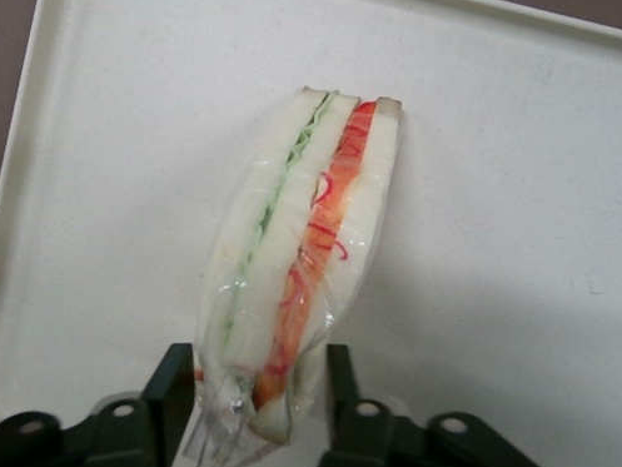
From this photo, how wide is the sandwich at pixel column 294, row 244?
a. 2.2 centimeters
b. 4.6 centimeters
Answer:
b
